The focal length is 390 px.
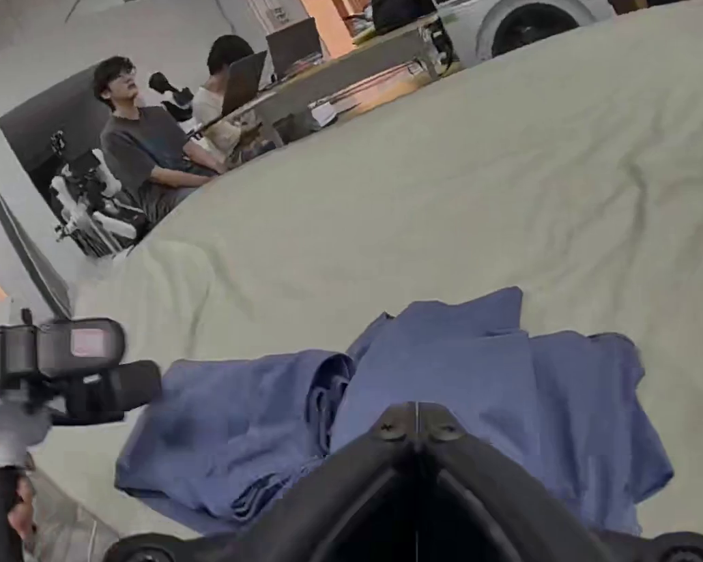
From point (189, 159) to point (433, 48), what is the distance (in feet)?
4.21

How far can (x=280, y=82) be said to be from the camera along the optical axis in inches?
53.70

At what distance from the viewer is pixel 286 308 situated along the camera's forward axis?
0.40m

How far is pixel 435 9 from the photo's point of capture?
111.0 cm

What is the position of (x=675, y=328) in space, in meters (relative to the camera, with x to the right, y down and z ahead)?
(0.177, 0.032, 0.163)

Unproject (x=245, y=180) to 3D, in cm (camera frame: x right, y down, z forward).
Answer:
(-32.1, -29.0, 110.6)

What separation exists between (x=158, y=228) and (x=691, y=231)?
4.617ft

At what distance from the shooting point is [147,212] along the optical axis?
5.780 feet

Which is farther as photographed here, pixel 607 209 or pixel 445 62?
pixel 445 62

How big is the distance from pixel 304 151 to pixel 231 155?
102.6cm

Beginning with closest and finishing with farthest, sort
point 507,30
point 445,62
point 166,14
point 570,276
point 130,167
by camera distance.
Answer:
point 570,276, point 507,30, point 445,62, point 130,167, point 166,14

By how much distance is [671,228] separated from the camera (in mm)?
206

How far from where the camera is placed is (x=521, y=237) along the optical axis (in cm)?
29.2

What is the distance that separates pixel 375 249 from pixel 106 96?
1823 millimetres

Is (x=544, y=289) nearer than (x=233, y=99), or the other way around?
(x=544, y=289)

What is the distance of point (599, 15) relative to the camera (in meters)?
0.91

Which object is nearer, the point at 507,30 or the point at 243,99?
the point at 507,30

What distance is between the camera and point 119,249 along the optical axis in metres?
3.27

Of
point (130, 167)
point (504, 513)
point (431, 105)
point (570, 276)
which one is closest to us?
point (504, 513)

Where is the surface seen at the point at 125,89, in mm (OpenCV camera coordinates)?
(-1111, -856, 1515)

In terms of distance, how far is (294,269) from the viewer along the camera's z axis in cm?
46.1

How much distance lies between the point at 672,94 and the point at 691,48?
0.22 m

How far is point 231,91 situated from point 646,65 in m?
1.35
